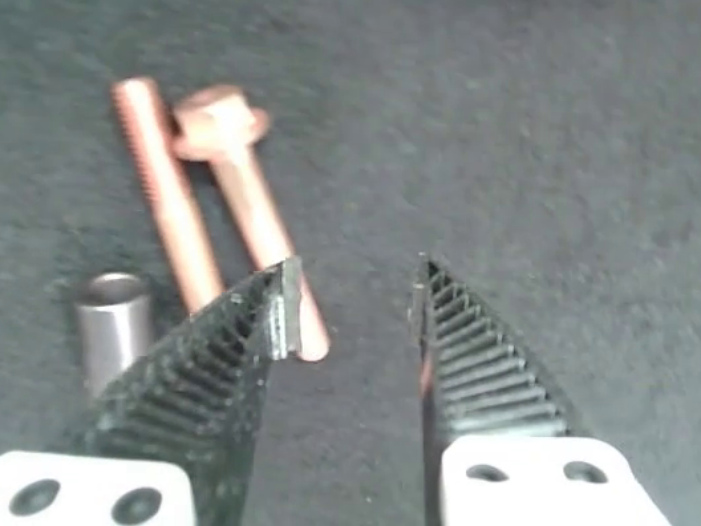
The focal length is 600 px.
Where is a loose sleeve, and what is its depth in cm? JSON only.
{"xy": [116, 327], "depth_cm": 13.8}
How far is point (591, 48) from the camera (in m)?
0.137
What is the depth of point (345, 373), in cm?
16.4
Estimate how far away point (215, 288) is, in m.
0.143
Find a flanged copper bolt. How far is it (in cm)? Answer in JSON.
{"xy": [250, 226], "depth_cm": 13.6}
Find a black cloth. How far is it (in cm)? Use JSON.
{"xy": [598, 89], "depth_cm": 14.1}
